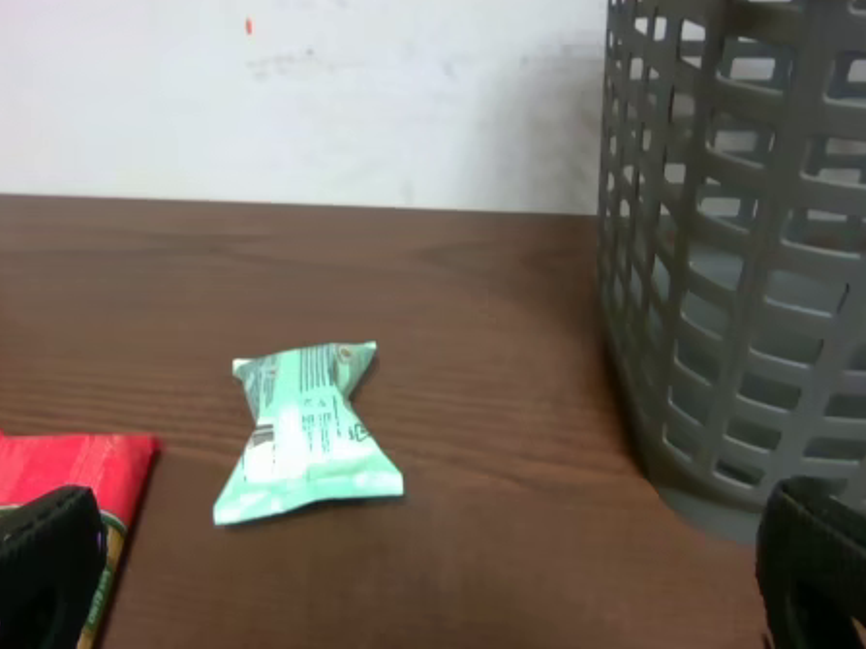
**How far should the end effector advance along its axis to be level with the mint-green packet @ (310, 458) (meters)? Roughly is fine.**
0.16 meters along the approach axis.

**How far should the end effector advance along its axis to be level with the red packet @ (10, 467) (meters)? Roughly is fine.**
0.16 meters along the approach axis.

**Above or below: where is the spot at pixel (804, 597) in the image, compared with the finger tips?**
In the image, the spot at pixel (804, 597) is below the finger tips.

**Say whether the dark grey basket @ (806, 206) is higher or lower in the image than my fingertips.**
In the image, the dark grey basket @ (806, 206) appears higher than the fingertips.

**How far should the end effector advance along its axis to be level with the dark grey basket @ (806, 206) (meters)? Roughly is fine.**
0.11 meters along the approach axis.

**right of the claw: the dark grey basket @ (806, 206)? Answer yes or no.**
Yes.

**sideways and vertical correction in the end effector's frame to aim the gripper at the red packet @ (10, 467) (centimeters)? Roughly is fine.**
To line the gripper up with the red packet @ (10, 467) in its own frame, it should move 19 centimeters to the left and 13 centimeters down.

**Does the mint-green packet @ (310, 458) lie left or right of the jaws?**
Left, judging by the image.

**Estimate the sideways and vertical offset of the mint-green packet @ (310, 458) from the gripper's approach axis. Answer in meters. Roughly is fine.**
In the gripper frame, pointing the fingers straight at the mint-green packet @ (310, 458) calls for a shift of 0.04 meters to the left and 0.13 meters down.

